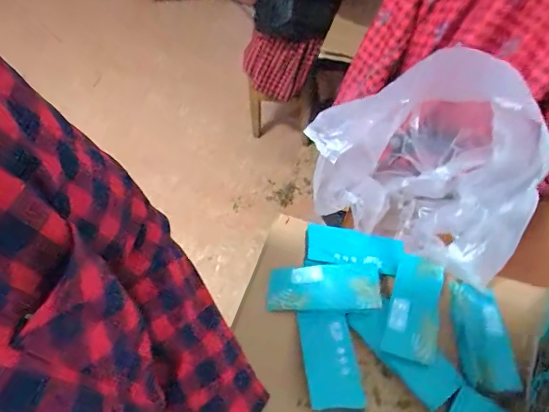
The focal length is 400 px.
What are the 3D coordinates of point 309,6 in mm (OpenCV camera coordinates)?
(91, -527, 1066)

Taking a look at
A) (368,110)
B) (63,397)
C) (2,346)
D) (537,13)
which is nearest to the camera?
(2,346)

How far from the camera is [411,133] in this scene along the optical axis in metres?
0.810

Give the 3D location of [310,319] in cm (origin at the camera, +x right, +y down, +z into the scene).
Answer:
(4.2, 13.2, 47.1)

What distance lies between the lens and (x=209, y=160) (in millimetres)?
1518

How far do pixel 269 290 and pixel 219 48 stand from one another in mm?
1201

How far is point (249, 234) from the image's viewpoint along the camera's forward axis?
1318 mm

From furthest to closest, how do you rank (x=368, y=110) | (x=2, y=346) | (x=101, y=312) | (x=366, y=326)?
(x=368, y=110)
(x=366, y=326)
(x=101, y=312)
(x=2, y=346)

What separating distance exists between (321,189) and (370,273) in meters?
0.189

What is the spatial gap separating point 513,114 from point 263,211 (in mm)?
910

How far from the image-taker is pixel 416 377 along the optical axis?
420 mm

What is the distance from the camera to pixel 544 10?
707 mm

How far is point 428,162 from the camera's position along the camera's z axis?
31.41 inches

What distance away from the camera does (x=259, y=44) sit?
1310 millimetres

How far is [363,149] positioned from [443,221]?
6.19 inches

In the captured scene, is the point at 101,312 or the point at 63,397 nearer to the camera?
the point at 63,397

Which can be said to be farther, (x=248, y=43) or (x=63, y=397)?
(x=248, y=43)

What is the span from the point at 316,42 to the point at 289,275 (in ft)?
2.766

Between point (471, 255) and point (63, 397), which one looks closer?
point (63, 397)

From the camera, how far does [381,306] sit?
467 mm

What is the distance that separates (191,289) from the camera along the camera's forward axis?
38.6 centimetres

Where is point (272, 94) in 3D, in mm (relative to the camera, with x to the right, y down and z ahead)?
(-9, -395, 1425)

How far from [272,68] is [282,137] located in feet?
1.017
